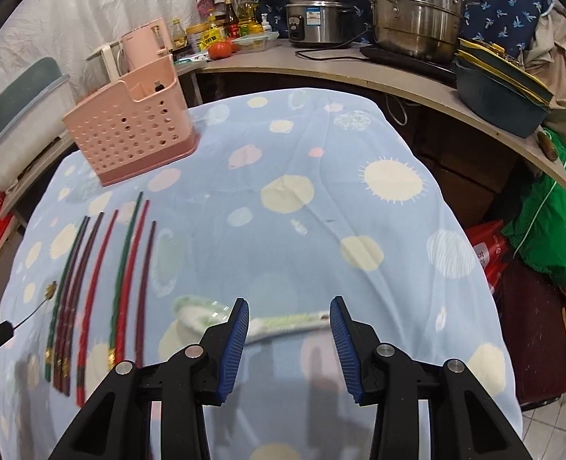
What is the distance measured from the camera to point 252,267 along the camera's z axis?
7.30 inches

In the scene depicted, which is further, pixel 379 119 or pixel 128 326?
pixel 379 119

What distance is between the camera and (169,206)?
0.252m

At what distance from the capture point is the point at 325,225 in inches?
7.81

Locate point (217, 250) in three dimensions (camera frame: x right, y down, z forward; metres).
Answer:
(-0.055, 0.017, 0.201)

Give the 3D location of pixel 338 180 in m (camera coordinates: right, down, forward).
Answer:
(0.054, -0.049, 0.233)

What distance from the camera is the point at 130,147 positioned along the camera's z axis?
283 mm

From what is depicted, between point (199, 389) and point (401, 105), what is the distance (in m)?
0.572

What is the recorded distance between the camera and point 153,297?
182 mm

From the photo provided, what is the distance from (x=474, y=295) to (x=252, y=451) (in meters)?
0.192

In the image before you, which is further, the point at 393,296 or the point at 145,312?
the point at 145,312

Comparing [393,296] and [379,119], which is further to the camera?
[379,119]

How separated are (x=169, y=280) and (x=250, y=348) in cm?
9.4

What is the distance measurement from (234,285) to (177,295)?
51 millimetres

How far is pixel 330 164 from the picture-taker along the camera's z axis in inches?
9.88

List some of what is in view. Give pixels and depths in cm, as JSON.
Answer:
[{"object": "table", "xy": [366, 225], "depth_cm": 19.5}, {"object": "curved counter", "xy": [406, 84], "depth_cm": 40.9}]

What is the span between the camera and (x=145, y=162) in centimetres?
30.7

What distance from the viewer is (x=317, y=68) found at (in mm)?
487
